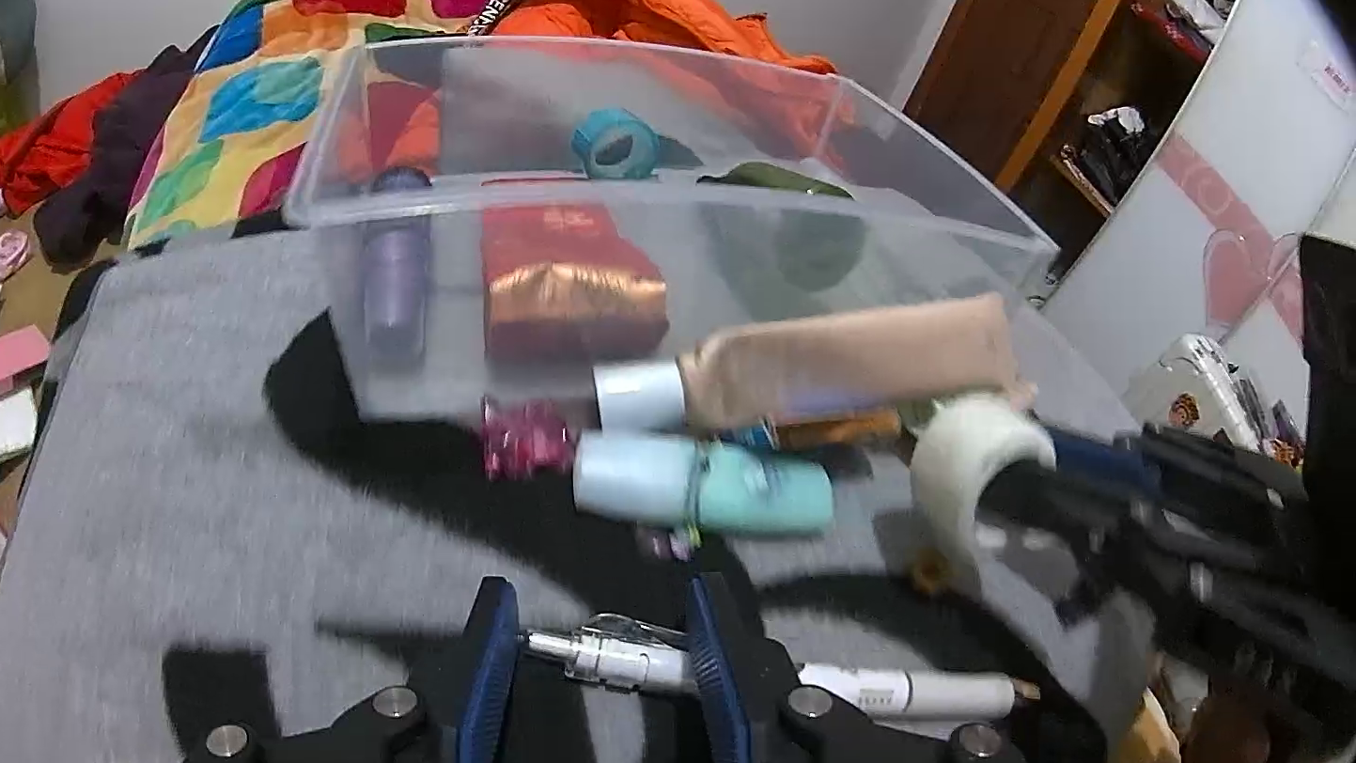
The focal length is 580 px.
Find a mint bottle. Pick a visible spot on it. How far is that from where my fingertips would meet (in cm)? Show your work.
Where the fingertips would meet: pixel (604, 597), depth: about 13.1 cm
Mint bottle: pixel (698, 485), depth: about 14.6 cm
Ahead = object depth - fingertip depth = 14.6 - 13.1 = 1.5 cm
Right of the fingertips: about 2.4 cm
Down from the fingertips: about -2.5 cm
Total distance = sqrt(ahead^2 + right^2 + down^2) = sqrt(1.5^2 + 2.4^2 + (-2.5)^2) = 3.8 cm
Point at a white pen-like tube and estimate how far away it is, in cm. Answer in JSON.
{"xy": [879, 690], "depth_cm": 11.9}
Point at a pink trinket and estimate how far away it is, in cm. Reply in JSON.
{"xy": [522, 442], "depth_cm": 15.3}
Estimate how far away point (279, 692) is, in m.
0.107
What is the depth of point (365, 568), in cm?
13.1
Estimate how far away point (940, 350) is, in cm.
15.9
